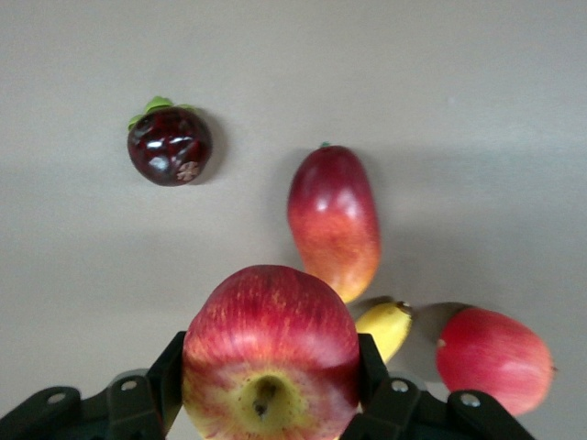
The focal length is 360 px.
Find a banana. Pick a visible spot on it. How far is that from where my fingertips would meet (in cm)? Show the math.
Where the fingertips would meet: at (274, 358), depth ≈ 16.4 cm
Banana: at (388, 320), depth ≈ 28.5 cm
Ahead = object depth - fingertip depth = 28.5 - 16.4 = 12.1 cm
Right of the fingertips ≈ 8.4 cm
Down from the fingertips ≈ 1.5 cm
Total distance = √(ahead² + right² + down²) = √(12.1² + 8.4² + 1.5²) = 14.8 cm
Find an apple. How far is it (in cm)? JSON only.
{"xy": [270, 368], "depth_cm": 12.0}
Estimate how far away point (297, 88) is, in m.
0.287
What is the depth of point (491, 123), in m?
0.285
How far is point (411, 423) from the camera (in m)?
0.097
